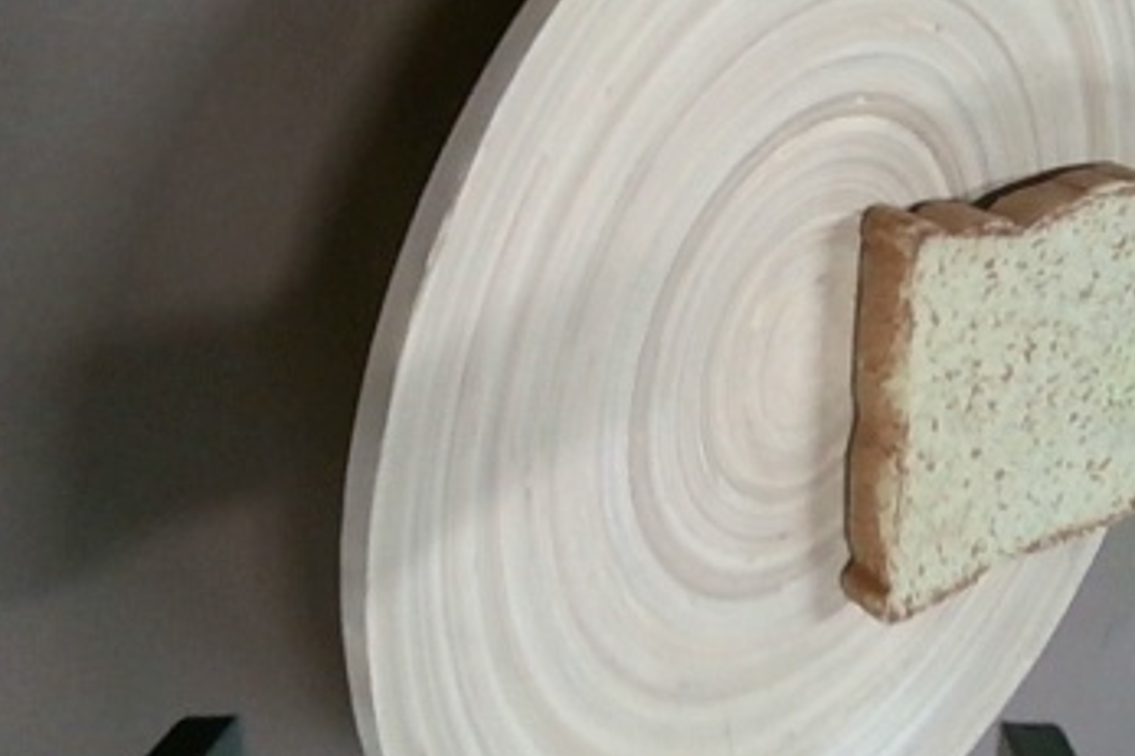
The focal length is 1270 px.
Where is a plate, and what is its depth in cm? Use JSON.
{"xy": [593, 535], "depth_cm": 27.6}
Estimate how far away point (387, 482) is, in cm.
19.6
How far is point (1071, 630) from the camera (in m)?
0.567
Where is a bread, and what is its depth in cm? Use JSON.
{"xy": [1051, 378], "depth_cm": 35.9}
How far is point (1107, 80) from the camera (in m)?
0.357
